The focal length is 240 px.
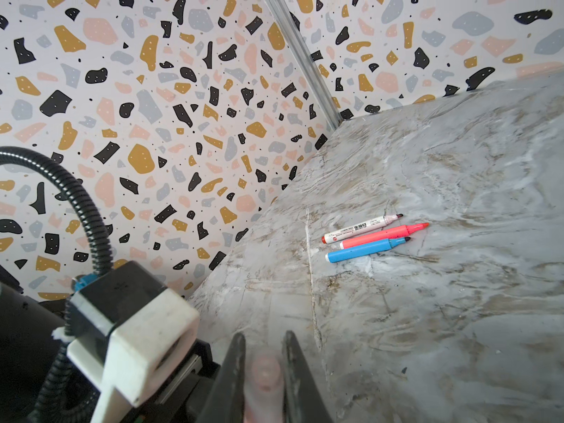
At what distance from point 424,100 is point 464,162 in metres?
0.297

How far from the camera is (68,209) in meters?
0.489

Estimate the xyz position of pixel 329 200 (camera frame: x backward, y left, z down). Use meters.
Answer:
(-0.519, -0.100, -0.023)

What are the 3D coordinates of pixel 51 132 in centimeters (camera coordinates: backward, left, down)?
(-46.1, 48.8, -15.7)

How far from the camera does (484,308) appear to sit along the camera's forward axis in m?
0.247

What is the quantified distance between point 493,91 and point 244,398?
61.1 cm

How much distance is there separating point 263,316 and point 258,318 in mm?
12

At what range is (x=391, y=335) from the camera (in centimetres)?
27.3

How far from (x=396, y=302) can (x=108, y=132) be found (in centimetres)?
63.8

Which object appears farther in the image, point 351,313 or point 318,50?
point 318,50

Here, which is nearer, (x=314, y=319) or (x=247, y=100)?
(x=314, y=319)

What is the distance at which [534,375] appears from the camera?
201mm

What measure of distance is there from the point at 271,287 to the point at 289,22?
681 mm

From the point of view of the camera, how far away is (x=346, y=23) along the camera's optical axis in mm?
596

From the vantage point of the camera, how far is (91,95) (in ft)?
1.610

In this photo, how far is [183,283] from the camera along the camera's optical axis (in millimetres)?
635

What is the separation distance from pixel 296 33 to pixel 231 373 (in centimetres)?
82.0

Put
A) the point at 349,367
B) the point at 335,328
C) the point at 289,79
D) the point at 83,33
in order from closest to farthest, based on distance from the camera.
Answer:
the point at 349,367 < the point at 335,328 < the point at 83,33 < the point at 289,79

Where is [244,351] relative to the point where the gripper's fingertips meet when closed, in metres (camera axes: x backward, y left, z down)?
(0.018, 0.004, -0.007)

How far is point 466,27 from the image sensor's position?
471 mm

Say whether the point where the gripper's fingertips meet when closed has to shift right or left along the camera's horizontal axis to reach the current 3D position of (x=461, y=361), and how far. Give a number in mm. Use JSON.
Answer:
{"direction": "right", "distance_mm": 169}

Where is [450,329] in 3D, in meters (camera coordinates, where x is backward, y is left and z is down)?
(-0.249, -0.165, 0.109)

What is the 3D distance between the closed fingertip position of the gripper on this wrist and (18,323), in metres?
0.148

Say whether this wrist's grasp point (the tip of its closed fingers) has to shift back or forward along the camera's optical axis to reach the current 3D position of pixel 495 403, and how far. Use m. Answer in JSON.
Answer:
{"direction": "forward", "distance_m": 0.107}

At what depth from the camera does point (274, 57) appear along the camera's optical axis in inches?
27.39

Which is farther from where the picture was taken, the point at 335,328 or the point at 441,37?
the point at 441,37

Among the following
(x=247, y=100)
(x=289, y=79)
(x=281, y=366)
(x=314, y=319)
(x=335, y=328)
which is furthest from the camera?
(x=289, y=79)
